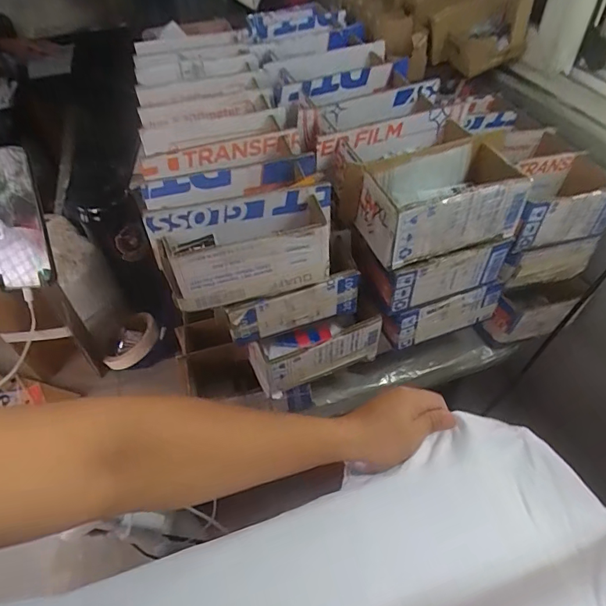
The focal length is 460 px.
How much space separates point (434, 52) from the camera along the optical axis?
0.731 metres

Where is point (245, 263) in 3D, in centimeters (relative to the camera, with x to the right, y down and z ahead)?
(-5.2, -3.7, 42.0)

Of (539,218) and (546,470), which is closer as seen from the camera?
(546,470)

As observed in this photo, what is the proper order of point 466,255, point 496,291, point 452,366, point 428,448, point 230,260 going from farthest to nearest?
1. point 452,366
2. point 496,291
3. point 466,255
4. point 428,448
5. point 230,260

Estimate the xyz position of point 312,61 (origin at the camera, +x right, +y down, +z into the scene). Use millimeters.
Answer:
(14, -355, 674)

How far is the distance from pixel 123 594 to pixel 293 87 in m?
0.593

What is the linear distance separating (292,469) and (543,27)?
27.99 inches

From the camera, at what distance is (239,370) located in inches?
25.14

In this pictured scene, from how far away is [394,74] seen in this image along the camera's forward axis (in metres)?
0.651

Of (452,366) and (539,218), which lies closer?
(539,218)

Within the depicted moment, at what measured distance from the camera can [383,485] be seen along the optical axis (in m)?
0.437

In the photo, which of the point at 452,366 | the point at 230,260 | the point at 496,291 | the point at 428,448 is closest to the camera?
the point at 230,260

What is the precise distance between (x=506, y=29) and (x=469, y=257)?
42.5 cm

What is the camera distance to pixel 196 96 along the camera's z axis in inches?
25.55

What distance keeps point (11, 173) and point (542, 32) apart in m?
0.753

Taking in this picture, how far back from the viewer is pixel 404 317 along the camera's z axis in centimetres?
55.9

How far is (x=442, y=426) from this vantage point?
0.476 m

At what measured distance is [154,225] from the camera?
0.439m

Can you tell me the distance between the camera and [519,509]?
425mm

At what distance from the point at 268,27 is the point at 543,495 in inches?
30.31

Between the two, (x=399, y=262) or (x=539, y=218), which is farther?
(x=539, y=218)

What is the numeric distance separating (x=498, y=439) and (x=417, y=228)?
0.748 ft

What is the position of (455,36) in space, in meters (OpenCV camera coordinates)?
(0.231, -0.405, 0.696)
